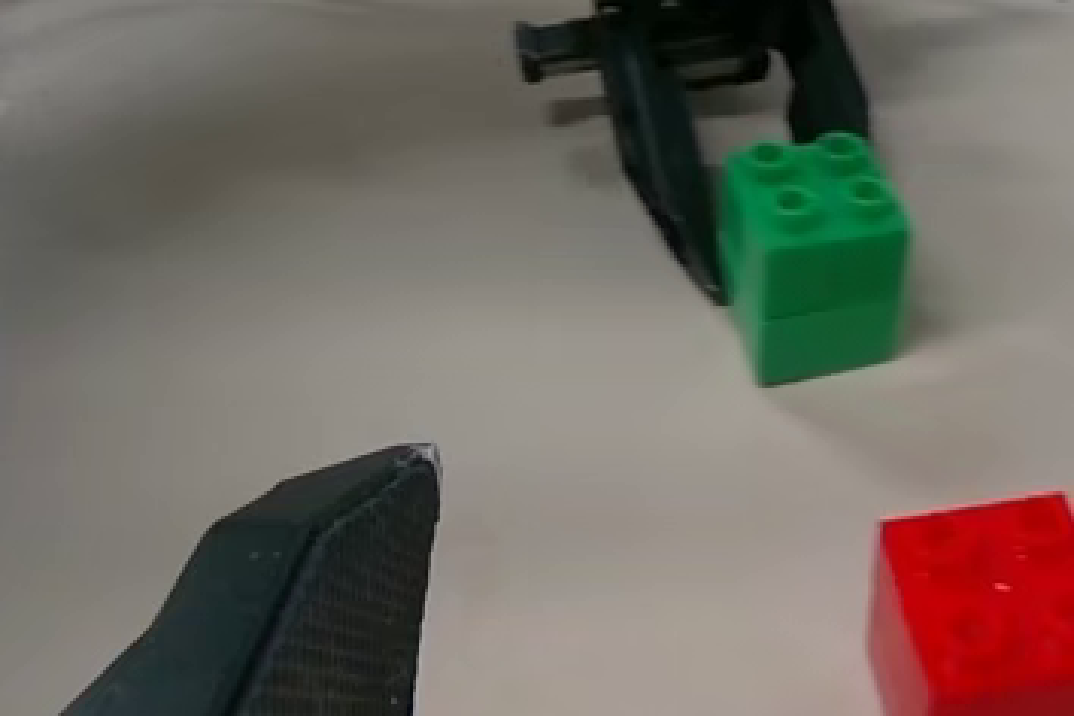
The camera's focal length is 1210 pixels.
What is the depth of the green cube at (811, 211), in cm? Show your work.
Real span ~ 3.1 cm
Edge pixels: (804, 147), (823, 310)
Apparent span = sqrt((823 - 804)**2 + (310 - 147)**2) = 164 px
Depth = focal length * real span / apparent span = 1210 * 3.1 / 164 = 22.9 cm
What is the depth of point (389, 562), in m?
0.089
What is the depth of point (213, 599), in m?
0.070
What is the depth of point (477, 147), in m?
0.304
